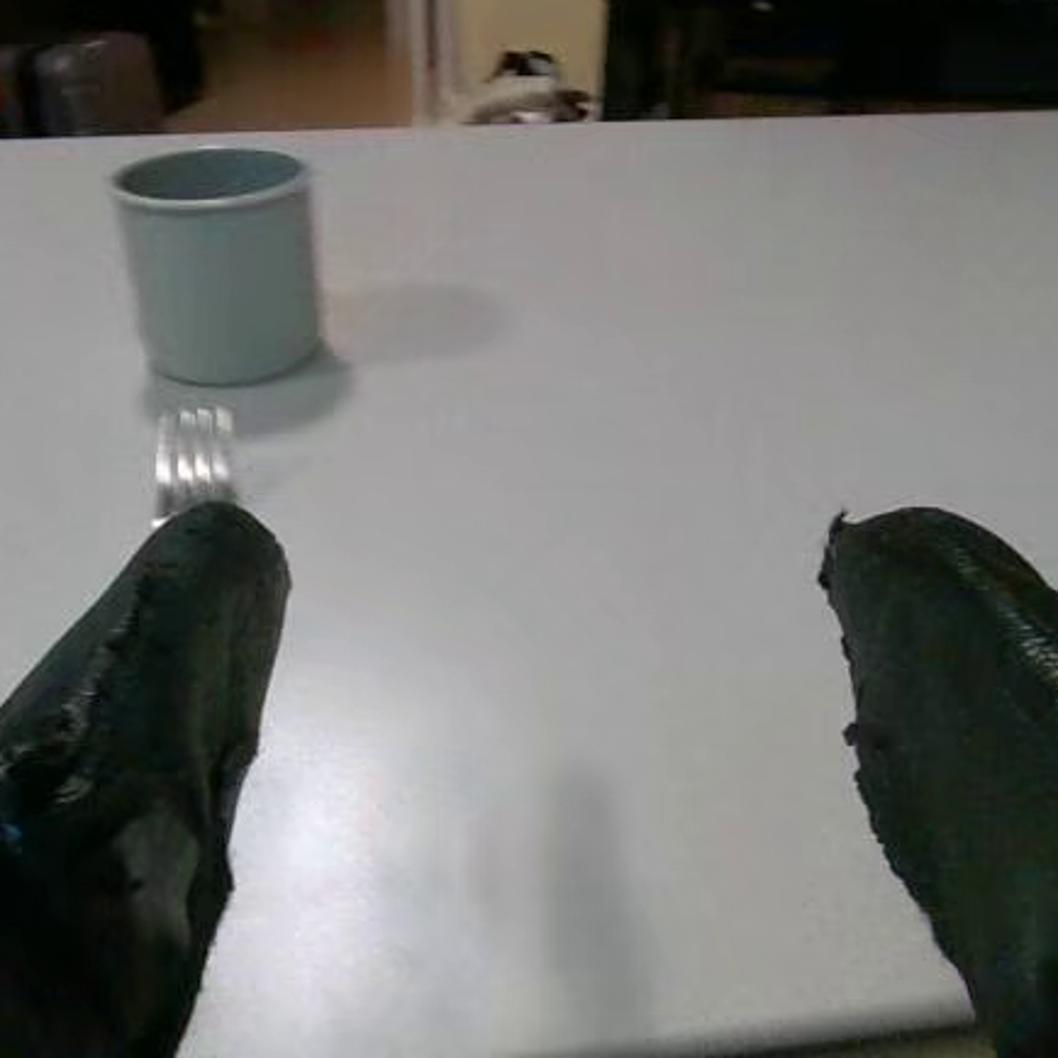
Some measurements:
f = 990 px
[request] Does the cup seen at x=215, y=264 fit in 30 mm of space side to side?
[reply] no
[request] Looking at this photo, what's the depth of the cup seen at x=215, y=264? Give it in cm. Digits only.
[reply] 36.8
